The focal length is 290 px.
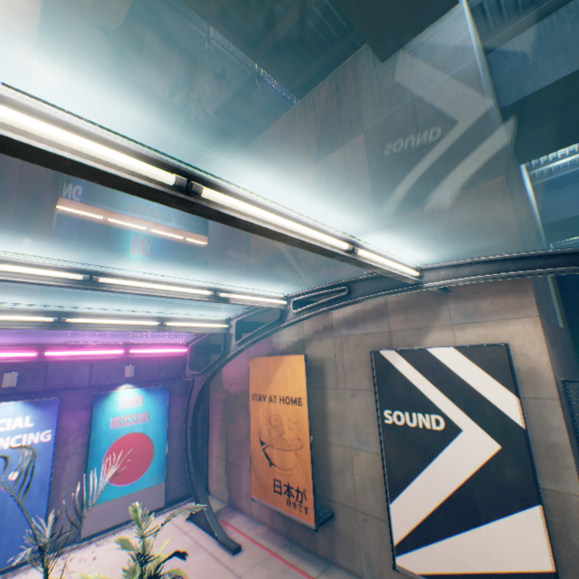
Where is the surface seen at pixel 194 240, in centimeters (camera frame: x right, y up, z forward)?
(-672, 350, 2058)

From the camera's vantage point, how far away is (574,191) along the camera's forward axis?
18156mm

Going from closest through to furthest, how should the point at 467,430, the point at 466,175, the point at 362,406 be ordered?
1. the point at 467,430
2. the point at 466,175
3. the point at 362,406

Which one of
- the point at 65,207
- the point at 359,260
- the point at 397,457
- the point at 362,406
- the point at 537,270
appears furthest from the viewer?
the point at 65,207

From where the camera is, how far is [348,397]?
8.11 metres

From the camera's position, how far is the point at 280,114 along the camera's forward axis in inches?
551

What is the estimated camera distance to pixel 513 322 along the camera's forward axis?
225 inches

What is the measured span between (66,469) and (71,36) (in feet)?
41.1

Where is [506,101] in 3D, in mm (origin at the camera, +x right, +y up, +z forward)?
(7058, 6115, 9430)

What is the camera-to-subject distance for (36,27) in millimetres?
5992

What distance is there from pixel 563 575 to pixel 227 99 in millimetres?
15911

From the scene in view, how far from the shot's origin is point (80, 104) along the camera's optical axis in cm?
889

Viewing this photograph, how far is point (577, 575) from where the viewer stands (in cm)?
473

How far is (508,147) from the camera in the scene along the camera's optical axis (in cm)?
947

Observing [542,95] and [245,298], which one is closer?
[245,298]

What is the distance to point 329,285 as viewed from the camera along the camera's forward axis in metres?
7.05

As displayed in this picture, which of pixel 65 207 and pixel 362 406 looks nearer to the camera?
pixel 362 406

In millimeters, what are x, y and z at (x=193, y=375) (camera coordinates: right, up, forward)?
(-3796, -3404, 11406)

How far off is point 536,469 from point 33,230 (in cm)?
2352

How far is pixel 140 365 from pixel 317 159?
33.6ft

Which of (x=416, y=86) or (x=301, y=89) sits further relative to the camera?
(x=301, y=89)

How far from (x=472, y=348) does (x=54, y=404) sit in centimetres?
1190

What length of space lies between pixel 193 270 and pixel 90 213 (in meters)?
9.61
